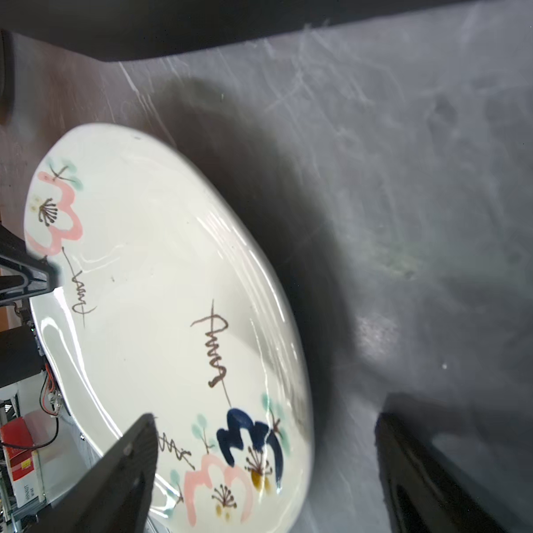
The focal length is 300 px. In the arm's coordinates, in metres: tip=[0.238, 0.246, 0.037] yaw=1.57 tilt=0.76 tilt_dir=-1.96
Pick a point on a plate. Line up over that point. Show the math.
Plate: at (165, 324)
Spot straight below the gripper: (291, 411)
Error right in the picture ≈ -0.084 m
Error up in the picture ≈ 0.006 m
Picture right, in the arm's axes = (cos(yaw), sin(yaw)) = (cos(1.57), sin(1.57)) = (0.001, 1.000)
Picture up, in the arm's axes = (-sin(yaw), cos(yaw)) = (-1.000, 0.001)
Move = error right × picture right + error up × picture up = -0.084 × (0.001, 1.000) + 0.006 × (-1.000, 0.001) = (-0.006, -0.084) m
Target = tip + move = (0.238, 0.246) + (-0.006, -0.084) = (0.232, 0.162) m
Length of the move = √((-0.006)² + (-0.084)²) = 0.084 m
Lined up before moving (within 0.02 m)? 0.084 ≥ 0.02, so no
